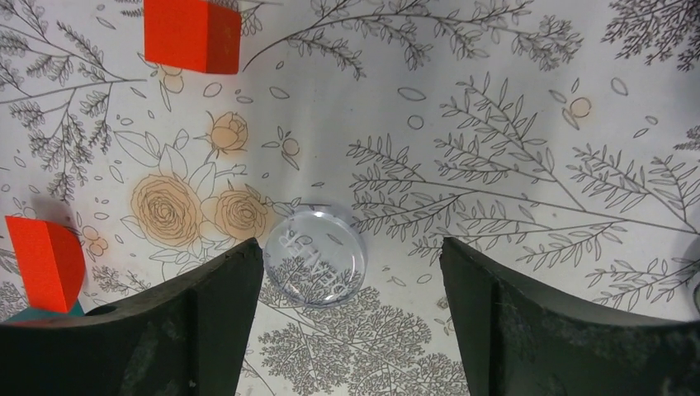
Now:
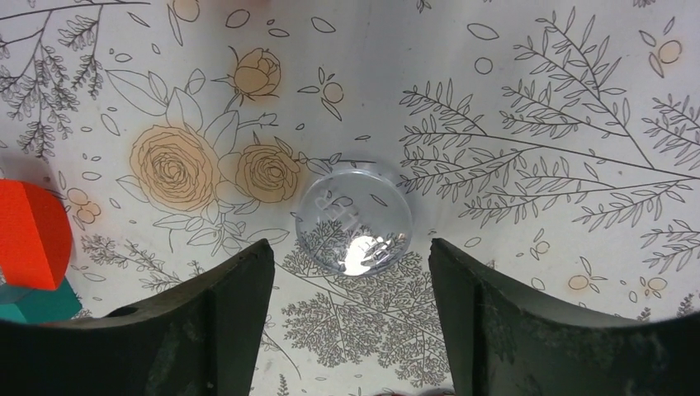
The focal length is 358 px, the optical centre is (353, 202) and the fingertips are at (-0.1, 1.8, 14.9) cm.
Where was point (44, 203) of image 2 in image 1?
[62, 238]
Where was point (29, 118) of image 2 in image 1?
[56, 169]
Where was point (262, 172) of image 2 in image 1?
[236, 213]
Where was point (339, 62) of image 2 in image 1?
[294, 122]
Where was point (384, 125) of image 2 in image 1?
[335, 174]
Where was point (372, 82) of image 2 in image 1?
[322, 137]
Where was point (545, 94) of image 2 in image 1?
[473, 145]
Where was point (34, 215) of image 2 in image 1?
[53, 248]
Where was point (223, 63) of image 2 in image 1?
[202, 124]
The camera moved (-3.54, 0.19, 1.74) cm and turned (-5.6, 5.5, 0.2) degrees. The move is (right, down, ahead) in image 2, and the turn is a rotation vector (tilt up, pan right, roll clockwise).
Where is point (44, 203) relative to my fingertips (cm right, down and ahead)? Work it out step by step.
In image 1: (62, 238)
Lens distortion: small
With the camera's turn undone = (62, 238) rotated by (5.6, -5.5, -0.2) degrees = (2, 206)
Shift in x = 2 - 44 = -42 px
Pixels from centre = 2 - 353 = -351 px
Depth = (focal length · move right - pixels from centre · move ahead) / shift = (358 · (-3.54) - (-351) · 1.74) / (-42) = (-1267.32 - (-610.74)) / (-42) = -656.58 / (-42) = 15.6 cm
Right of the camera ≈ -13.7 cm
Down from the camera ≈ 0.1 cm
Offset = (right, down, depth) - fingertips = (-13.7, 0.1, 15.6) - (-0.1, 1.8, 14.9) = (-13.6, -1.7, 0.7) cm
Is that point where the fingertips would close? no
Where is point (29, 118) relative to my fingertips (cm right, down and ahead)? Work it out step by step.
In image 1: (56, 169)
Lens distortion: small
With the camera's turn undone = (56, 169) rotated by (5.6, -5.5, -0.2) degrees = (-13, 130)
Shift in x = -13 - 29 = -42 px
Pixels from centre = -13 - 353 = -366 px
Depth = (focal length · move right - pixels from centre · move ahead) / shift = (358 · (-3.54) - (-366) · 1.74) / (-42) = (-1267.32 - (-636.84)) / (-42) = -630.48 / (-42) = 15.0 cm
Right of the camera ≈ -13.8 cm
Down from the camera ≈ -3.6 cm
Offset = (right, down, depth) - fingertips = (-13.8, -3.6, 15.0) - (-0.1, 1.8, 14.9) = (-13.7, -5.4, 0.1) cm
Is that point where the fingertips would close? no
